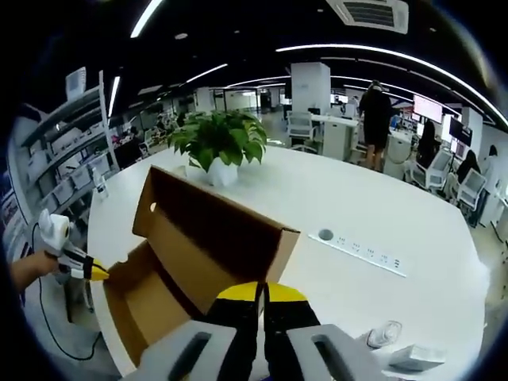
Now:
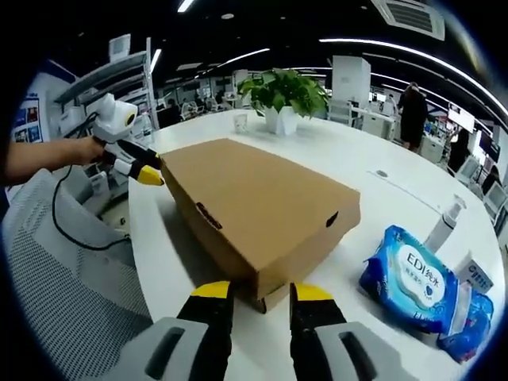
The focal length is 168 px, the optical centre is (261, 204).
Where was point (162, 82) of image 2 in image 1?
[125, 107]
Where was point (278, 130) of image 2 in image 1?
[215, 182]
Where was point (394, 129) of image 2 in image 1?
[357, 133]
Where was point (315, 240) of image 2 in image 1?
out of view
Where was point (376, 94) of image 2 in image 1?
[338, 96]
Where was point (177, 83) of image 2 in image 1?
[140, 107]
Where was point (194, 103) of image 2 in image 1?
[157, 128]
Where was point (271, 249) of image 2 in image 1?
out of view
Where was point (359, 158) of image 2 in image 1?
[302, 211]
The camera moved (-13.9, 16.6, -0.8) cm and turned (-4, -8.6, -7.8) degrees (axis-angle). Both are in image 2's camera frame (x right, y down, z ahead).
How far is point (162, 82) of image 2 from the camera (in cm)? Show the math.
Match in image 1: (125, 107)
Lens distortion: too large to triangulate
Depth ≈ 402.7 cm
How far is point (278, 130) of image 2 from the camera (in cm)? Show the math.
Match in image 1: (215, 182)
Lens distortion: too large to triangulate
Depth ≈ 67.4 cm
